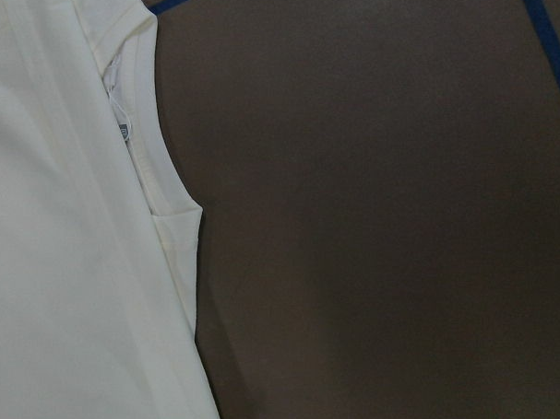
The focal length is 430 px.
what depth is point (225, 124) at
[centimetres] 31.4 cm
distance from camera to point (152, 75) (centimetres)? 33.5 cm
Along the viewing direction, how far away is point (70, 307) (centimetres)? 33.6 cm
For this image, determine the depth of point (386, 294). [centimetres] 27.3 cm
Measure point (70, 307) to point (214, 355), straight line. [centimetres] 12.7 cm
